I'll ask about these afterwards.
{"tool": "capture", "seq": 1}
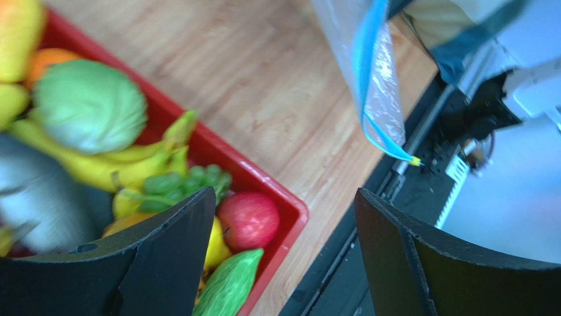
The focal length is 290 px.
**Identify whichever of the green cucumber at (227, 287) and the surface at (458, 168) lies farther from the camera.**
surface at (458, 168)

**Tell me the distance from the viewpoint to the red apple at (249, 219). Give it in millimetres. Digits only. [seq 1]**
353

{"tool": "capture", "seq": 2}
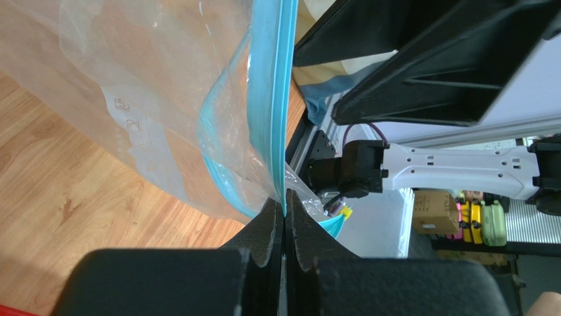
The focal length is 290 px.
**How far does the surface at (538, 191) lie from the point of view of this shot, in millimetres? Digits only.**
358

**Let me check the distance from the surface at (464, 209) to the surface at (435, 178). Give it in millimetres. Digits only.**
3598

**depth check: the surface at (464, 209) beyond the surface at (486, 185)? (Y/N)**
Y.

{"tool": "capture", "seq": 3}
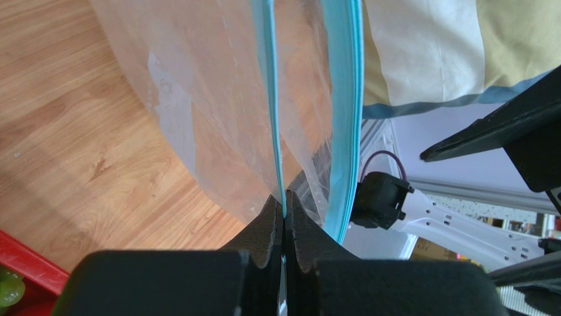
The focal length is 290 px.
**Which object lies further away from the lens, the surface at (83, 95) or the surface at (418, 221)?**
surface at (418, 221)

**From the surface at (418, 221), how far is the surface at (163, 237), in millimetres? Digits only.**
352

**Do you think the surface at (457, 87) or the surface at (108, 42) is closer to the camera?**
surface at (108, 42)

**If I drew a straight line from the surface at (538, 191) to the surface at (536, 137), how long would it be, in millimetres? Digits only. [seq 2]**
379

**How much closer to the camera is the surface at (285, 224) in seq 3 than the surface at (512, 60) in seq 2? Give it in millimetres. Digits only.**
31

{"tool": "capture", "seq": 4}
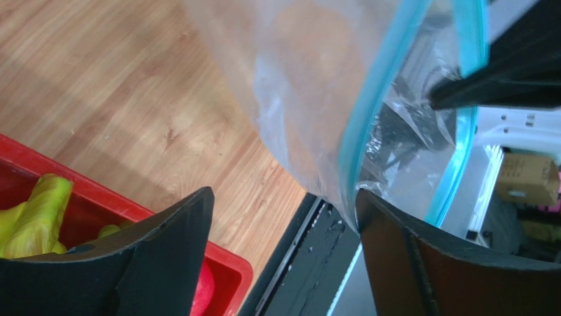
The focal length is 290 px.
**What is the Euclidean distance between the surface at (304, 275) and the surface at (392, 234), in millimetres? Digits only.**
371

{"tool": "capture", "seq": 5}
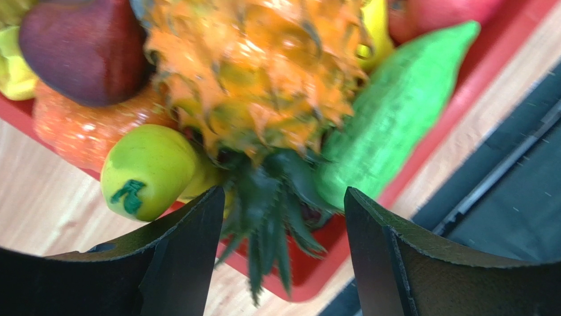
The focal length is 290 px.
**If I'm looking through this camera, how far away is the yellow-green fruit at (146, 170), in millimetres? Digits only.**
103

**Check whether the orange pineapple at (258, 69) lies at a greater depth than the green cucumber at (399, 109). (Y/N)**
N.

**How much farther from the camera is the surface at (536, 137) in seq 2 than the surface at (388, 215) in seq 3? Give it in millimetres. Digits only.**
201

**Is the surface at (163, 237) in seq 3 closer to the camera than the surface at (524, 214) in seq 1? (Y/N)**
Y.

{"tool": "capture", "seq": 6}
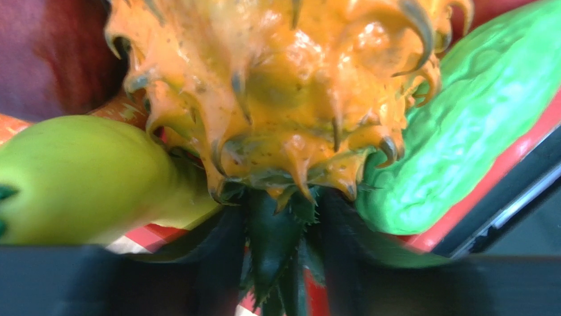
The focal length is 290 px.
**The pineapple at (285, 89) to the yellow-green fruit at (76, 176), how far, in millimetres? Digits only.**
54

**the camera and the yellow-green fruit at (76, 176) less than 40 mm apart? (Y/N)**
N.

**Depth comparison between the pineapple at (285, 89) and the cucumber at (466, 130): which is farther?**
cucumber

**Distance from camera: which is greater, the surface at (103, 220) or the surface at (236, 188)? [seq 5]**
surface at (103, 220)

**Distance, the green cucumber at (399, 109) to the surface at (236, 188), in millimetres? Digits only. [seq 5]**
97

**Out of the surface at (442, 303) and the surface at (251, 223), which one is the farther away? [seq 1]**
surface at (251, 223)

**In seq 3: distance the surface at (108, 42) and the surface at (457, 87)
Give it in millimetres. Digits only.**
461

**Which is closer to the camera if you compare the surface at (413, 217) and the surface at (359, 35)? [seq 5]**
surface at (359, 35)

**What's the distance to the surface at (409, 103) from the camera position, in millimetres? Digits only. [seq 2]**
151

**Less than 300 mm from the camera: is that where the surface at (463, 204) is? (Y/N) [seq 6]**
Y.

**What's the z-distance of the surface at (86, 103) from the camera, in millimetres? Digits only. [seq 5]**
137

